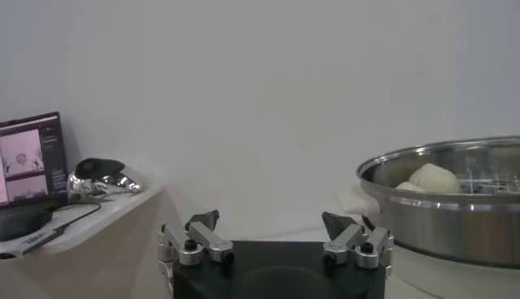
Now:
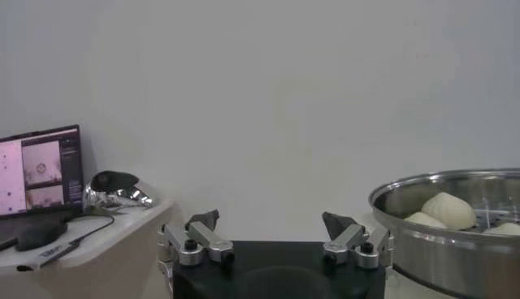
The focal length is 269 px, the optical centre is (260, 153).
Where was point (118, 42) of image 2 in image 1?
[95, 23]
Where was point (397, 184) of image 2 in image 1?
[385, 158]
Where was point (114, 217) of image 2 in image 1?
[101, 204]
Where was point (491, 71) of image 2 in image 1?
[475, 45]
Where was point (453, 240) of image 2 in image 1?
[439, 203]
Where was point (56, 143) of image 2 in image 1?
[35, 132]
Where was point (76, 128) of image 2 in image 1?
[56, 116]
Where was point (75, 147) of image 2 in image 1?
[56, 135]
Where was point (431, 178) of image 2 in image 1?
[417, 150]
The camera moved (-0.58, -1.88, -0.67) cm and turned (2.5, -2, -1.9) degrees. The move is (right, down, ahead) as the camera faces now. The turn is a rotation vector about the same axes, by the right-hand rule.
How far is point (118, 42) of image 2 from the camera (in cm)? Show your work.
Match in image 1: (95, 23)
Lens distortion: small
Without the rotation = (95, 23) rotated by (-2.5, 2, 1.9) degrees = (115, 35)
Parallax in y = 35 − 42 = -7 px, too small to triangulate
Estimated depth ≈ 78.7 cm
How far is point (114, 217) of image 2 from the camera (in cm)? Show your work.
Match in image 1: (101, 204)
Lens distortion: small
Without the rotation = (101, 204) rotated by (-2.5, 2, 1.9) degrees = (110, 210)
Parallax in y = 210 − 217 = -7 px, too small to triangulate
Estimated depth ≈ 65.0 cm
